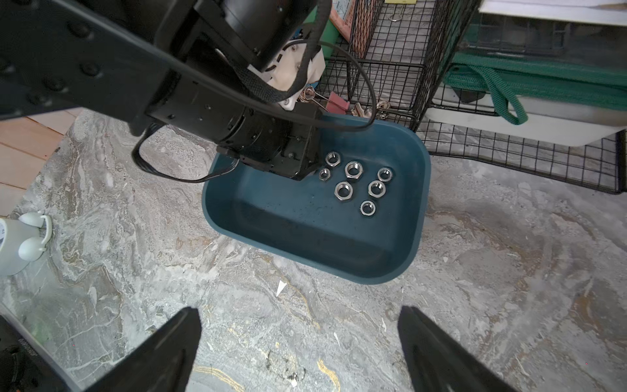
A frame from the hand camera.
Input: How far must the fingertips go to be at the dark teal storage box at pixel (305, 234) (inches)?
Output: 7.8
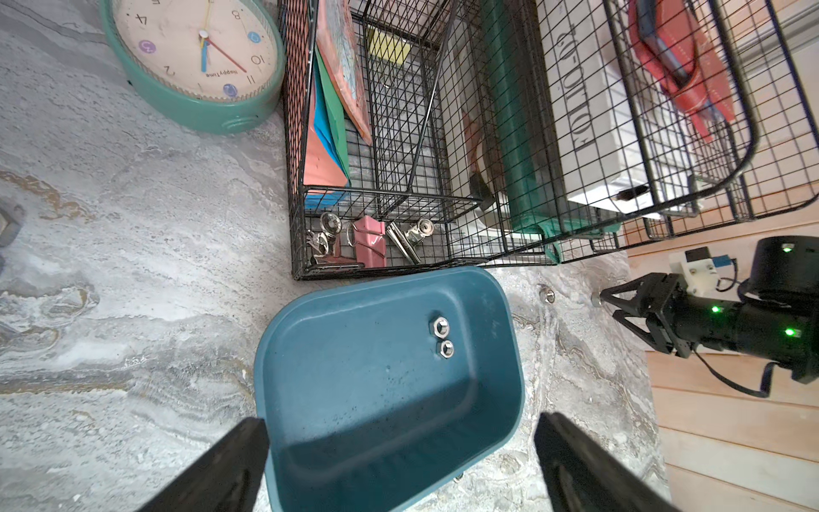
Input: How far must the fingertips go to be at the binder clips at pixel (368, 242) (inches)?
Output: 7.8
